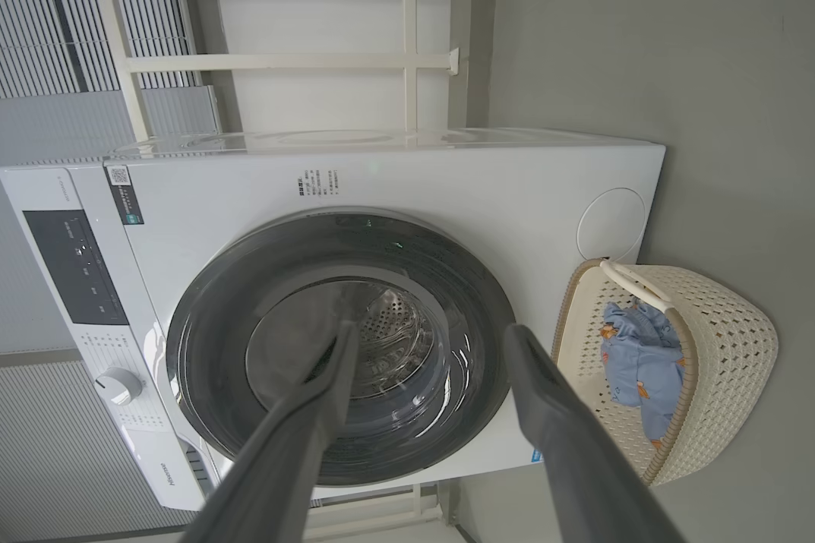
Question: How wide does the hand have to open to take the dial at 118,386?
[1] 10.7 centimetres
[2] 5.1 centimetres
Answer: [2] 5.1 centimetres

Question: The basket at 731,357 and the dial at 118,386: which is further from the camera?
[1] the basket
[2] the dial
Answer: [2] the dial

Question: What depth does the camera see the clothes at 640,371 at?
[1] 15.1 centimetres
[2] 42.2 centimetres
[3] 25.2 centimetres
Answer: [2] 42.2 centimetres

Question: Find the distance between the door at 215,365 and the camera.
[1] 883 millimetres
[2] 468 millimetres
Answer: [2] 468 millimetres

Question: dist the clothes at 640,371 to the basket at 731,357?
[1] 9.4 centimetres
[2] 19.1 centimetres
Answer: [1] 9.4 centimetres

